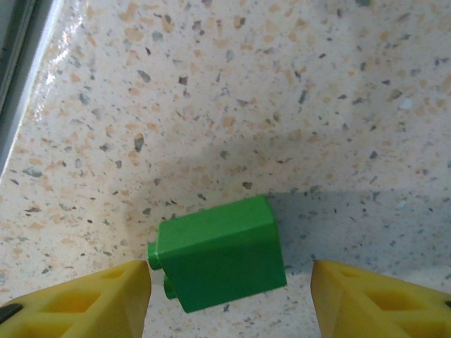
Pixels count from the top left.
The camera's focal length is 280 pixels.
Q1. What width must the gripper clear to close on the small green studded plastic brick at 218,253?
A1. about 3.8 cm

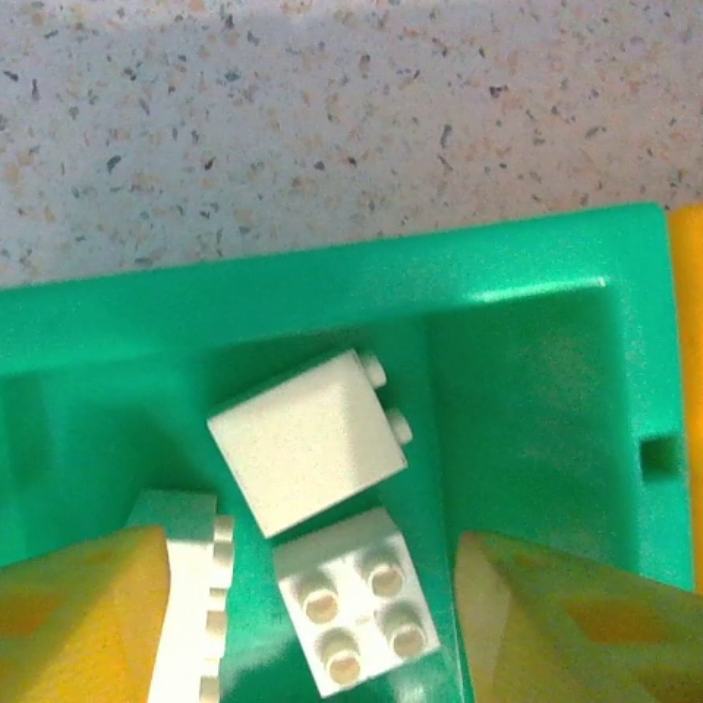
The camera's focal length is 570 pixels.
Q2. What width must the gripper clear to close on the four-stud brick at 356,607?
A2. about 3.2 cm

